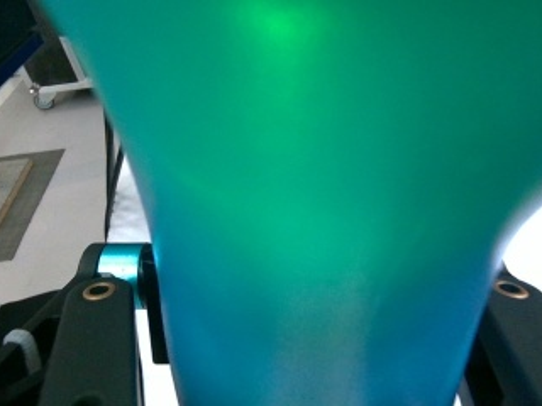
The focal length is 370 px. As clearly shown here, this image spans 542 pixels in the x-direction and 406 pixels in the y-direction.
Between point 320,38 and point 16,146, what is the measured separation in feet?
6.416

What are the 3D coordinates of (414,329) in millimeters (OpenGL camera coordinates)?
(22, -19, -58)

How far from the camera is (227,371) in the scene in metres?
0.064

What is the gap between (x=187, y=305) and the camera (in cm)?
6.2

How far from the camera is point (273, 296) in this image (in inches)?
2.10

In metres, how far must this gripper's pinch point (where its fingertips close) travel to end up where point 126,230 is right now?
0.225

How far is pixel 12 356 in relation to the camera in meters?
0.062

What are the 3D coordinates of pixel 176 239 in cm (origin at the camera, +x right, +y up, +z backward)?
(-1.5, -0.6, -5.6)

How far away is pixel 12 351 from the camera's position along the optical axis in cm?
6.2

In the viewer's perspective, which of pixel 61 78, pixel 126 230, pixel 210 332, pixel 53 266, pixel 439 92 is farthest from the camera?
pixel 61 78

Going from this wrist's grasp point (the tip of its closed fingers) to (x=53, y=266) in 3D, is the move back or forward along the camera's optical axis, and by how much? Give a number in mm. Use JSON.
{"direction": "forward", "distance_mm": 978}

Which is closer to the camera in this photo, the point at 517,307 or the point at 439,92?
the point at 439,92

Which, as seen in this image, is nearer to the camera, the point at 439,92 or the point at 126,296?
the point at 439,92

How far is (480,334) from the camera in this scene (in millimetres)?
72

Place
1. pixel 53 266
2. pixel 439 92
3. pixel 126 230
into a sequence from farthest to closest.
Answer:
pixel 53 266 → pixel 126 230 → pixel 439 92

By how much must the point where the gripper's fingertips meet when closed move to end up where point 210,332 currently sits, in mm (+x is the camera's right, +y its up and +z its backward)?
(-10, -16, 51)

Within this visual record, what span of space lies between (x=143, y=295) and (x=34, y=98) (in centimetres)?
211.0

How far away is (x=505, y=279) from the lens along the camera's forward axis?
0.081 m

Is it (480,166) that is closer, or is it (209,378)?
(480,166)

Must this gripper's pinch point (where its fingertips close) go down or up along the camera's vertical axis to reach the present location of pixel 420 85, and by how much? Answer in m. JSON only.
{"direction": "up", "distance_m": 0.019}

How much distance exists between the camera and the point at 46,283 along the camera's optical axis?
1.048 m

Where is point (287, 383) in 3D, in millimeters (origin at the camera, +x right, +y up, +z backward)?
(3, -30, -61)

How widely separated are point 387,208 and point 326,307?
17 mm

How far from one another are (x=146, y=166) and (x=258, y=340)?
32mm

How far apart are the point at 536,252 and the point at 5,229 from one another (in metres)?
1.458

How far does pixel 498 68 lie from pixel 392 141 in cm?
1.2

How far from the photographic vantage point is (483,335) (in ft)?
0.233
